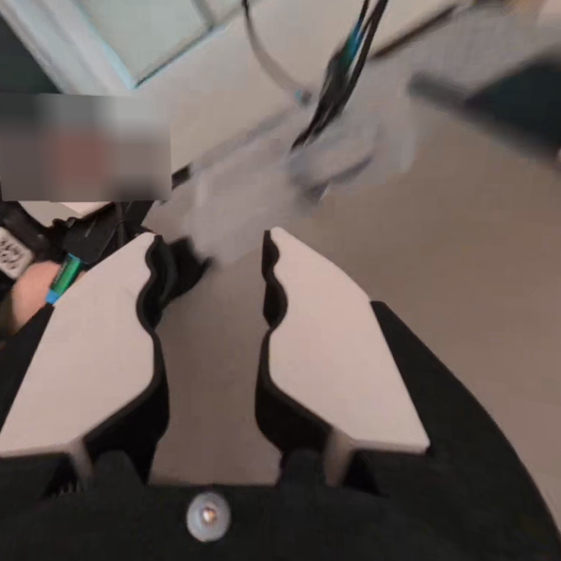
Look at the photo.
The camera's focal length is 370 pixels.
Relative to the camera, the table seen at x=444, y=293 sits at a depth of 347 mm.
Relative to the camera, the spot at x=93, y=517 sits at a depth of 48 mm.
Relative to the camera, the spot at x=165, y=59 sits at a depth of 2508 mm.
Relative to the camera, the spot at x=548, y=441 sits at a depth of 255 mm.
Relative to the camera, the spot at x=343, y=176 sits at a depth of 460 mm.
